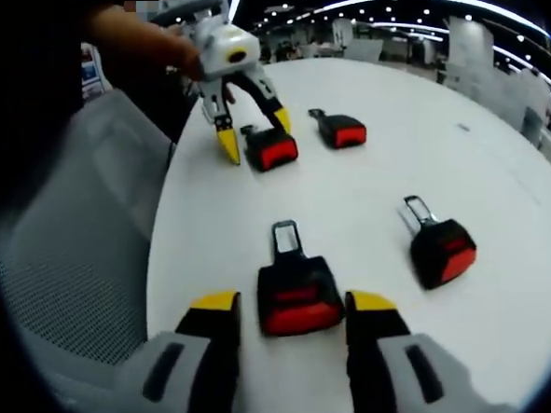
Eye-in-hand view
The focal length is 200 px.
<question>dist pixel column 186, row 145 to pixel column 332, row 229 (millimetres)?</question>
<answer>~317 mm</answer>
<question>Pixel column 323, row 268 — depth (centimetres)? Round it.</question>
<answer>~11 cm</answer>
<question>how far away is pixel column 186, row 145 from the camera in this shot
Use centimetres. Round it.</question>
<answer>~34 cm</answer>
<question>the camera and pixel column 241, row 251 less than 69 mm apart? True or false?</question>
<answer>False</answer>
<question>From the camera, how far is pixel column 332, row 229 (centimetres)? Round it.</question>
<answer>~16 cm</answer>
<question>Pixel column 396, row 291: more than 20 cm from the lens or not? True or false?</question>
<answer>False</answer>
